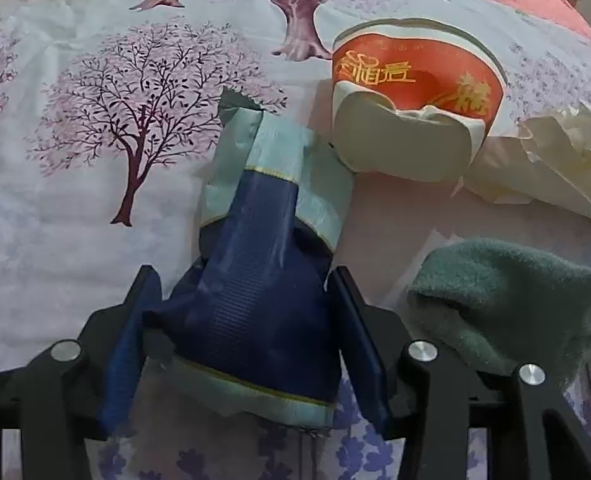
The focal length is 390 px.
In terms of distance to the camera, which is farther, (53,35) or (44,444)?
(53,35)

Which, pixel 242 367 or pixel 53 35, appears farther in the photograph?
pixel 53 35

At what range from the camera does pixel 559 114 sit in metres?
0.14

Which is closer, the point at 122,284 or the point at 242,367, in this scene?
the point at 242,367

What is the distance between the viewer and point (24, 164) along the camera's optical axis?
0.437 feet

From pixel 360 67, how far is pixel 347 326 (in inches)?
4.02

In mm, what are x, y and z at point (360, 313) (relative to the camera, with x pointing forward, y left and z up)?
(95, -16, -19)

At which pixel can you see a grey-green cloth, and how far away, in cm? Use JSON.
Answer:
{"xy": [508, 304], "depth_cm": 11.3}

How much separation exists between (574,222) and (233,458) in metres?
0.18

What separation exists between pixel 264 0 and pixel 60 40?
0.14 meters

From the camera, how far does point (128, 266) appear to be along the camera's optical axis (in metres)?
0.12

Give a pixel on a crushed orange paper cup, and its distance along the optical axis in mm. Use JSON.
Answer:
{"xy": [413, 89], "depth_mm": 139}

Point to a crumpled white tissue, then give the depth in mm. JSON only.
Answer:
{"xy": [546, 165], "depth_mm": 134}

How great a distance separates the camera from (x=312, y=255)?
0.12 metres

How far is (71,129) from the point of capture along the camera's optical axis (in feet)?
0.48

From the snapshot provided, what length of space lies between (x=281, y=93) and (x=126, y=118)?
0.07m

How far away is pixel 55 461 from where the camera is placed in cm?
4.7

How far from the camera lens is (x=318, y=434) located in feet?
0.34

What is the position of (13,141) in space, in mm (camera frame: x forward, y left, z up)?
(138, 127, 41)

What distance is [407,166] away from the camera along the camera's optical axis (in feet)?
0.42
